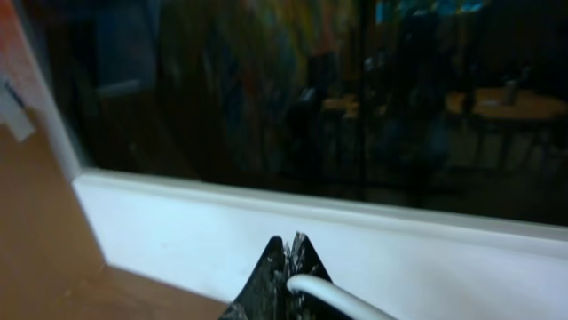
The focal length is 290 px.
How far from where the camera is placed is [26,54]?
0.855 meters

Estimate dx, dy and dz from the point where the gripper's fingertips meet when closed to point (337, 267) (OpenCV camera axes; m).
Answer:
(0.126, 0.206, 0.545)

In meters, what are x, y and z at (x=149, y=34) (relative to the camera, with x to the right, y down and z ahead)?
(-0.379, -0.357, 0.822)

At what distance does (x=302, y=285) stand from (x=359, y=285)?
0.644m

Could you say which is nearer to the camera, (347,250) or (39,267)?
(347,250)

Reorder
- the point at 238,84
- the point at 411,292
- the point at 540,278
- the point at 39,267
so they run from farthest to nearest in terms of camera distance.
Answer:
the point at 39,267
the point at 238,84
the point at 411,292
the point at 540,278

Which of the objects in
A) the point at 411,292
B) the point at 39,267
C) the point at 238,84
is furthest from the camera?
the point at 39,267

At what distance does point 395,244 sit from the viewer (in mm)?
559

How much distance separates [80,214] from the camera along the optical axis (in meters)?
0.989

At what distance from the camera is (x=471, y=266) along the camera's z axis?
0.516 meters

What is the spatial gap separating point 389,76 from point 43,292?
1183 millimetres

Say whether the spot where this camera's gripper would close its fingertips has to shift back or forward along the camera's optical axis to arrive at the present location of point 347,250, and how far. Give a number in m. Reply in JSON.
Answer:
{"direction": "forward", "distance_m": 0.516}

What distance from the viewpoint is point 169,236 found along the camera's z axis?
33.61 inches

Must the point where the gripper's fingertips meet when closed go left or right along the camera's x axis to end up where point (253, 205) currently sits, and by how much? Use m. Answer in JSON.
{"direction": "left", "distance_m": 0.065}

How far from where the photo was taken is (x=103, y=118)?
3.353 ft

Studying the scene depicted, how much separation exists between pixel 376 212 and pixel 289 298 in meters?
0.553

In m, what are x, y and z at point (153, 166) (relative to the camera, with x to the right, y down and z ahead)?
(-0.448, 0.028, 1.011)

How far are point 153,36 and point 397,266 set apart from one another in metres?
0.859

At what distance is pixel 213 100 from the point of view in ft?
2.710

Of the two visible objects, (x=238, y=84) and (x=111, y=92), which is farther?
(x=111, y=92)

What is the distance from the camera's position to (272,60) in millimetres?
723

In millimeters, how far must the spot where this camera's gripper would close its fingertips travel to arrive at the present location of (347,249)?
556

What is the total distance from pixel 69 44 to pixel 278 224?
926 millimetres

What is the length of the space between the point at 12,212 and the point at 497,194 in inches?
49.89

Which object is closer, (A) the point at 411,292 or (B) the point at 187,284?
(A) the point at 411,292

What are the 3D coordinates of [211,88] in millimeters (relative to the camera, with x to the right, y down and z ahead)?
(-197, -198, 814)

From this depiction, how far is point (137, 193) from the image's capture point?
84.1cm
